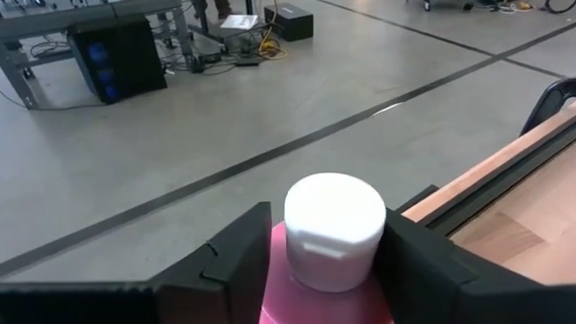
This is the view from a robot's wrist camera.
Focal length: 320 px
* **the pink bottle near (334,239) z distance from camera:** 7.9cm.
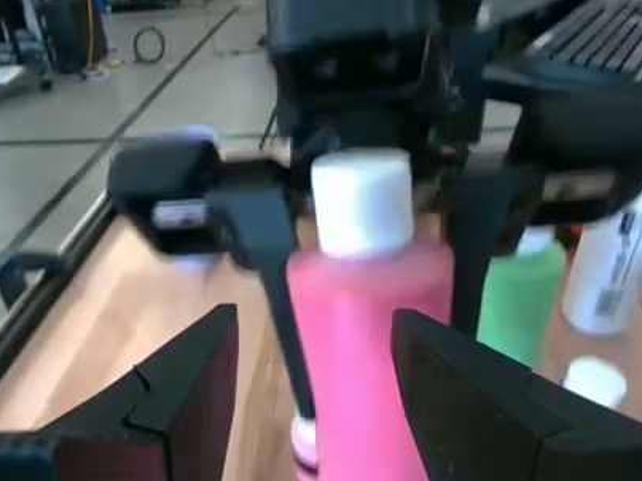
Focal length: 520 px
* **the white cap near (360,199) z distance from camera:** 13.8cm.
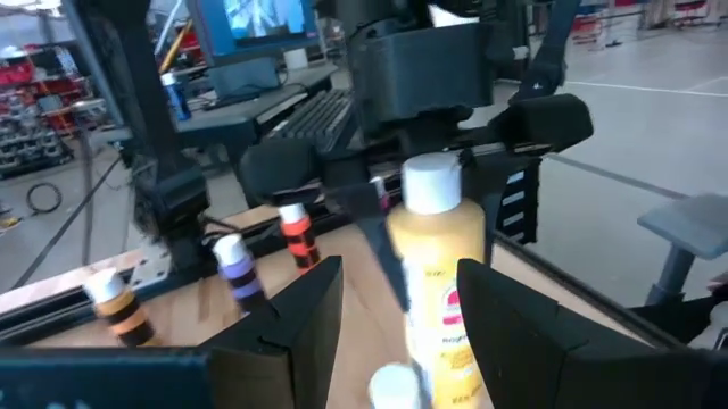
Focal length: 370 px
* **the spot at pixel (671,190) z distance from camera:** 189.2cm.
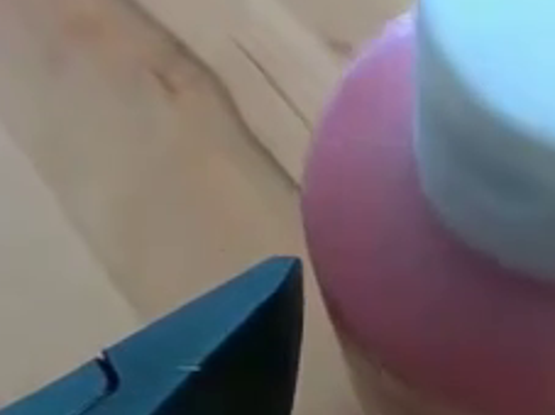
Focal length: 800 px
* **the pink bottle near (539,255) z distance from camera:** 6.0cm.
